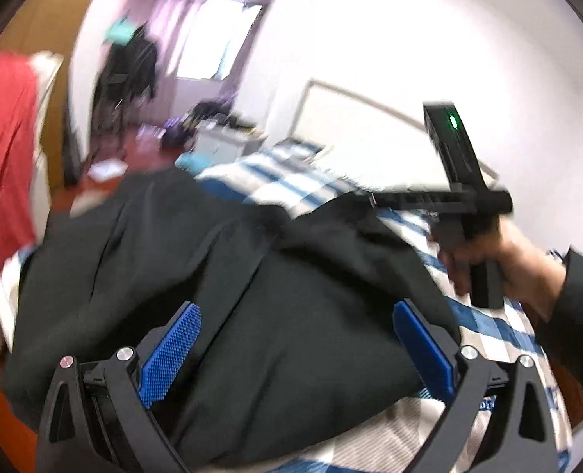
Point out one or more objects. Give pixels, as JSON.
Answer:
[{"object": "large black jacket", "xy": [227, 284]}]

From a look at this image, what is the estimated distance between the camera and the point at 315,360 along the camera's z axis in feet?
0.510

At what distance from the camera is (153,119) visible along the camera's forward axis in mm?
2683

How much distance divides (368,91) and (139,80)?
1858 millimetres

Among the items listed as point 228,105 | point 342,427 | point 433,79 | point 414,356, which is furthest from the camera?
point 228,105

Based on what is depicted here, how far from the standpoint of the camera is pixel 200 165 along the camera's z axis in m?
1.477

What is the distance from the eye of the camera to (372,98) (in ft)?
4.983

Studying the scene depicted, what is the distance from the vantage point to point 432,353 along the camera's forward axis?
0.072 meters

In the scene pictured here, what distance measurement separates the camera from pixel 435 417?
0.250 m

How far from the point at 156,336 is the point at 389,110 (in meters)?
1.891

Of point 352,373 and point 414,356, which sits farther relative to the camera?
point 352,373

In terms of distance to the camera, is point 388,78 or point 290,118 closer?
point 388,78

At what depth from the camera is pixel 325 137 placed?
1718 millimetres

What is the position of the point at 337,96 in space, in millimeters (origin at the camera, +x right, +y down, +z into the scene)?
(337, -1053, 1558)

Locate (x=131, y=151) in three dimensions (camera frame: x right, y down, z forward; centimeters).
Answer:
(-144.4, -77.1, 171.1)

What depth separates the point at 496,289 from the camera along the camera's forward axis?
0.499 ft

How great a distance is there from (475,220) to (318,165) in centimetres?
135.9

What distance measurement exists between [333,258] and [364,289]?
4.9 cm
